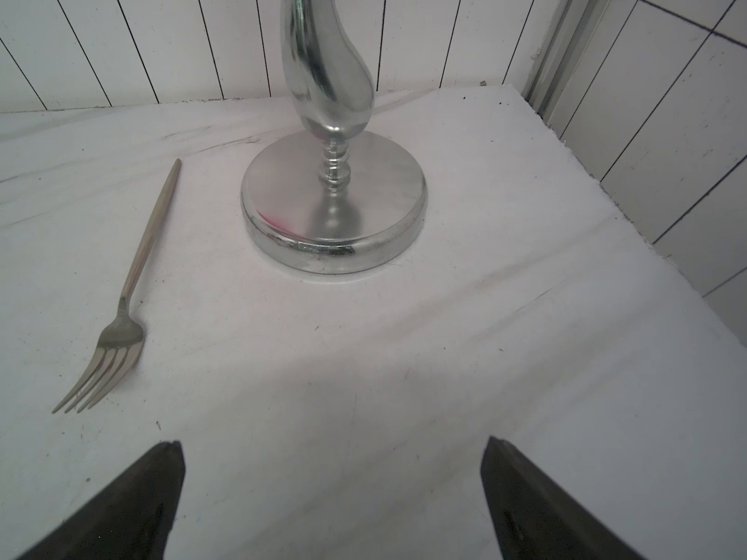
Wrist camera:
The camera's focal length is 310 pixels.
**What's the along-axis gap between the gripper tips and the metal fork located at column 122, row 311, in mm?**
110 millimetres forward.

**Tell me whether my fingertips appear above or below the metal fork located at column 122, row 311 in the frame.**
The fingertips appear below the metal fork located at column 122, row 311 in the frame.

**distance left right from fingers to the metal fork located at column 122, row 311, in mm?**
Best guess: 136 millimetres to the left.

